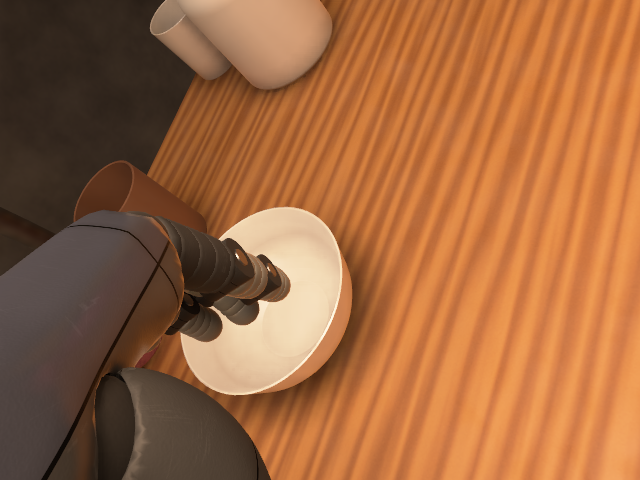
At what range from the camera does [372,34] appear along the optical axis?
0.727 m

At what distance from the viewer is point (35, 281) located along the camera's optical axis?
100 mm

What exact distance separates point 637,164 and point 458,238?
0.161 metres

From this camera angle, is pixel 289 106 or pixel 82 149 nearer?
pixel 289 106

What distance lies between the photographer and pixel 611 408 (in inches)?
15.75

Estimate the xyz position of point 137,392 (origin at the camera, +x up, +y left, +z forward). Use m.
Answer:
(-0.026, 0.031, 0.094)

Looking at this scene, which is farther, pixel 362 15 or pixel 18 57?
pixel 18 57

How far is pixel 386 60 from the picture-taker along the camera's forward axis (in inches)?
27.17

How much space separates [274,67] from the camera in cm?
74.0

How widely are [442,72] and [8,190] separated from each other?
49.36 inches

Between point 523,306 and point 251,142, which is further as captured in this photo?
point 251,142

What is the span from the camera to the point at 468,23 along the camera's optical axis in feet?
2.113

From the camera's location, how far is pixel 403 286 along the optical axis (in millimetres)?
535

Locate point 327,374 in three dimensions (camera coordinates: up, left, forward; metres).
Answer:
(-0.130, -0.007, 0.537)

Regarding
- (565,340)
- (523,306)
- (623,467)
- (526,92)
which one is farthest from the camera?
(526,92)

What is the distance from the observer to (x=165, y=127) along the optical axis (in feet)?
5.949

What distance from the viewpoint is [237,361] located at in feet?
1.875

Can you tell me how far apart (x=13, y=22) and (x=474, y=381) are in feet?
4.877

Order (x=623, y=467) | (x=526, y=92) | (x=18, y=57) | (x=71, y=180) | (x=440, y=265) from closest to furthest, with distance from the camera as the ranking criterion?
(x=623, y=467), (x=440, y=265), (x=526, y=92), (x=18, y=57), (x=71, y=180)

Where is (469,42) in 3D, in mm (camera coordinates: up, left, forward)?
(225, -170, 630)

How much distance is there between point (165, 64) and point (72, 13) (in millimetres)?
322

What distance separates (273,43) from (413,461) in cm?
52.2

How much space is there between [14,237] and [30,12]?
0.626m
